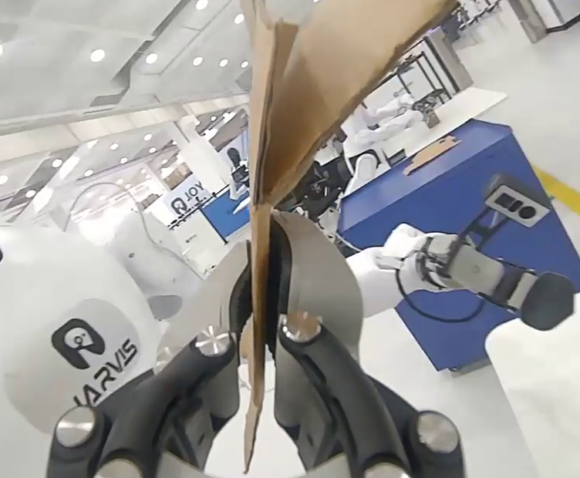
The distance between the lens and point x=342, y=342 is 0.10 meters.
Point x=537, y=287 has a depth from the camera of 0.39 meters.
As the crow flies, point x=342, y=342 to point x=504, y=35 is 7.00 meters.
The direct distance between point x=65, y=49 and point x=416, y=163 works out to 4.40 meters.
